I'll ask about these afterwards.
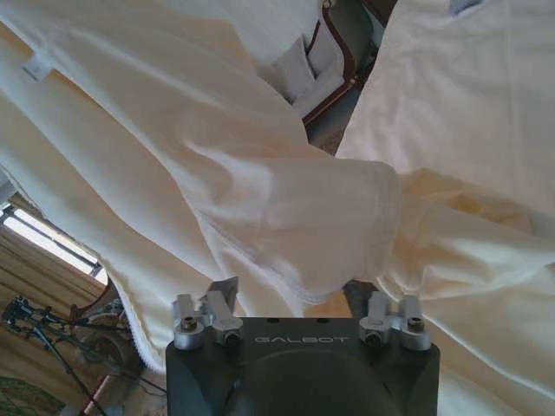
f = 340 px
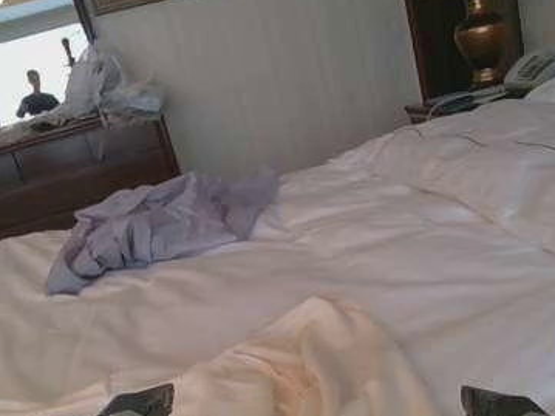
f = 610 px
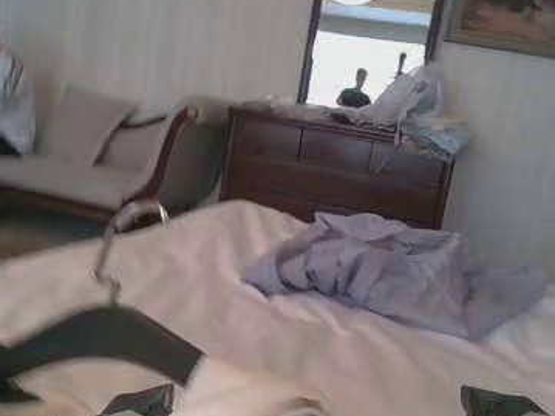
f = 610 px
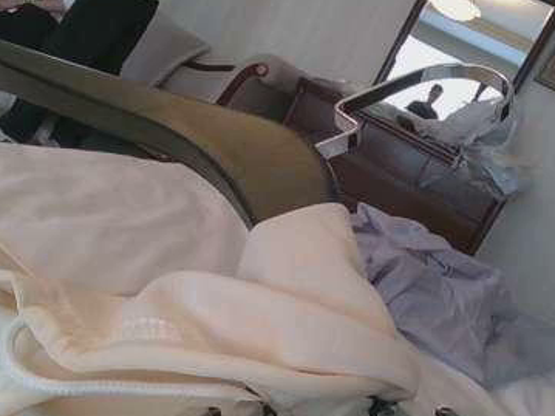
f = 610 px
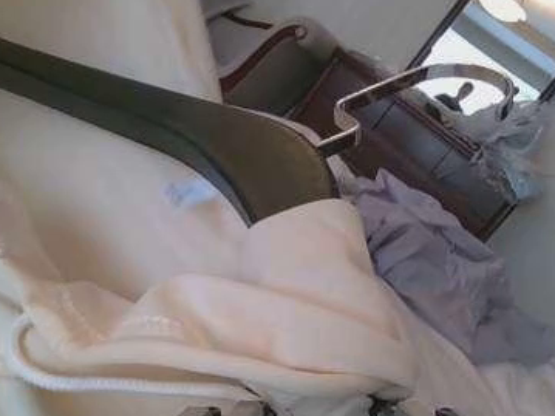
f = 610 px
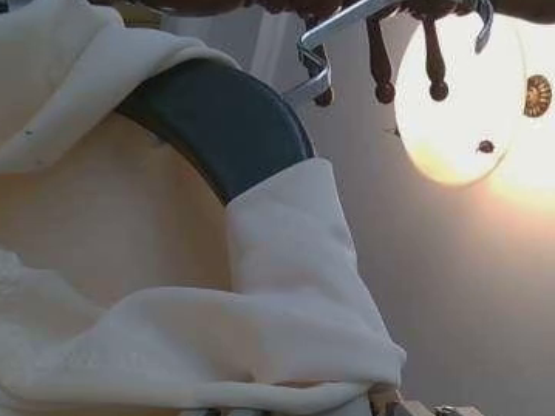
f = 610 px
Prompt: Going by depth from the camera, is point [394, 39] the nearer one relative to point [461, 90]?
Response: no

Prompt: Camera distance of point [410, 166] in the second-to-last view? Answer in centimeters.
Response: I'd estimate 291.2 cm.

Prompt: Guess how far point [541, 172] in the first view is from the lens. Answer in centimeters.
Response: Maybe 33.6 cm.

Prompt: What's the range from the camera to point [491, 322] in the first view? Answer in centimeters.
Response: I'd say 28.2 cm.

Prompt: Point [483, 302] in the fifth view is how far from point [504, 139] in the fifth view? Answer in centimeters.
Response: Approximately 197.2 cm.

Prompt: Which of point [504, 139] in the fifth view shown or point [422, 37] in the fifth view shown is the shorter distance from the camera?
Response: Point [504, 139] in the fifth view shown is the nearer one.

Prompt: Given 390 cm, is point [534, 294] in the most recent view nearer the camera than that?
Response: yes

